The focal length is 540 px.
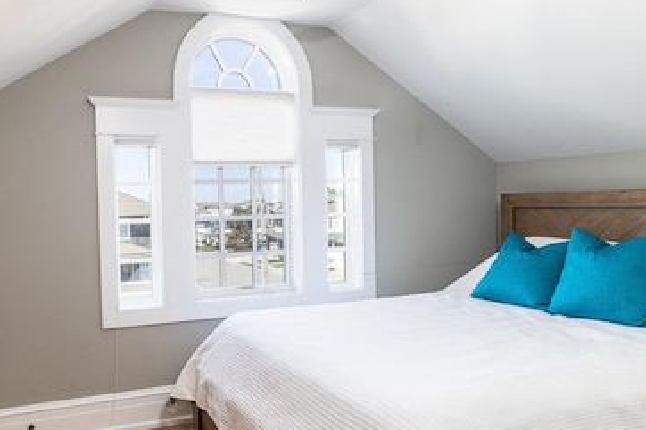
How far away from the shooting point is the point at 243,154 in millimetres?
3482

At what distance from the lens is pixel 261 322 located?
272 cm

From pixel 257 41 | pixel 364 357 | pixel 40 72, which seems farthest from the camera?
pixel 257 41

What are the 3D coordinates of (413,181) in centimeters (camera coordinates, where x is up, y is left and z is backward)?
(24, -62, -411)

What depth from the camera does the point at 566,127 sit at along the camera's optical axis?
12.1 feet

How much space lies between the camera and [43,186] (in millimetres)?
2862

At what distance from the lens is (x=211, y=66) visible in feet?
11.4

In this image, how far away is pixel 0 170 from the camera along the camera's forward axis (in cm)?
275

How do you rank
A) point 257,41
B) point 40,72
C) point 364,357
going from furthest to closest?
point 257,41
point 40,72
point 364,357

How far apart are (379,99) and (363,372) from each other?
2.43m

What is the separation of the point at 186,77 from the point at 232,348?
1.66 m

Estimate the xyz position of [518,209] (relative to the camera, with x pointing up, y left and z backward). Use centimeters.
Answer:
(3, -139, -427)

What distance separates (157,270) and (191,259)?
219mm

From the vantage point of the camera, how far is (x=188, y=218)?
10.6 ft

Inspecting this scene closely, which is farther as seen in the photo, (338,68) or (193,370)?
(338,68)

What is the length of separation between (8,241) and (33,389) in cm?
85

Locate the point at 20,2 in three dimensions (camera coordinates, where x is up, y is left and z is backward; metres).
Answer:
(0.76, 1.07, -1.80)

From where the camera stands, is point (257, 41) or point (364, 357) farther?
point (257, 41)

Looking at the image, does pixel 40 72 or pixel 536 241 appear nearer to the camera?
pixel 40 72

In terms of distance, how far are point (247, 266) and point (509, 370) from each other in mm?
2017

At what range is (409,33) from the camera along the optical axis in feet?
11.4

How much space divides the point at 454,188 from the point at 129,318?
8.40ft

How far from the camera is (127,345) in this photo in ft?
10.1
